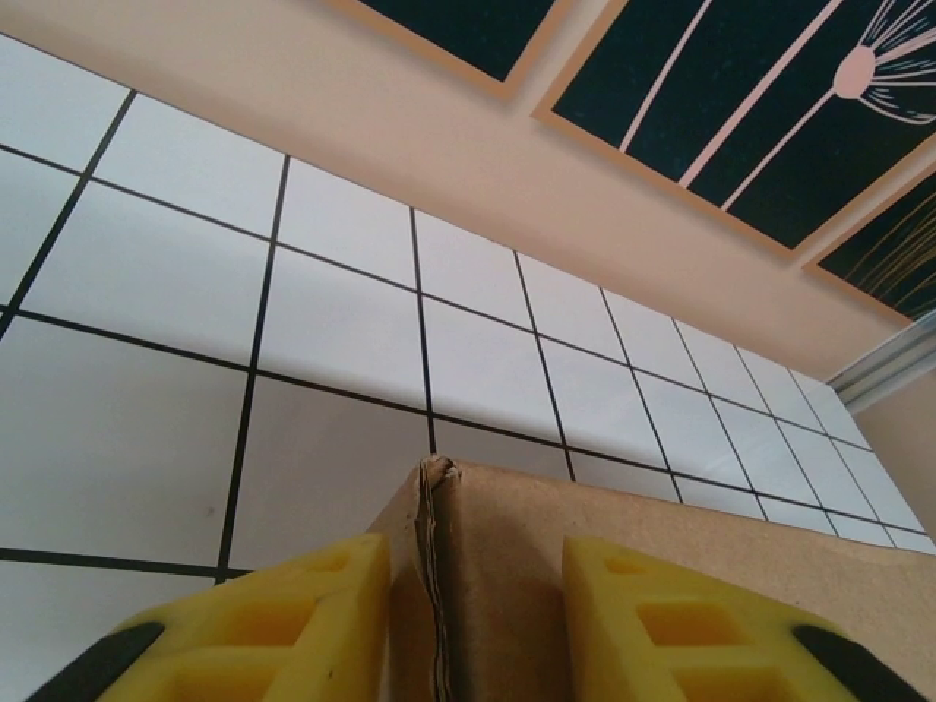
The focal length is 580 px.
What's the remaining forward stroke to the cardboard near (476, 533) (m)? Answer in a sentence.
The cardboard lies ahead of the gripper tips, along the gripper axis, by 0.007 m.
